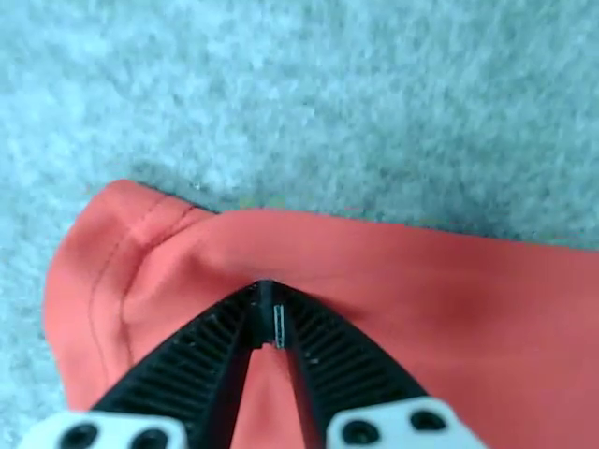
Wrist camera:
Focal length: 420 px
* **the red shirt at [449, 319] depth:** 12.0 cm.
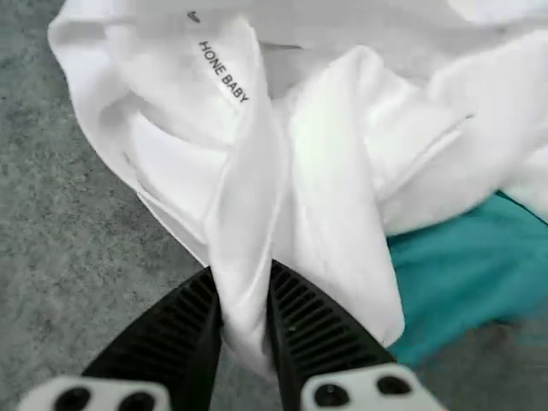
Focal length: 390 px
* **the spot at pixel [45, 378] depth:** 19.7 cm.
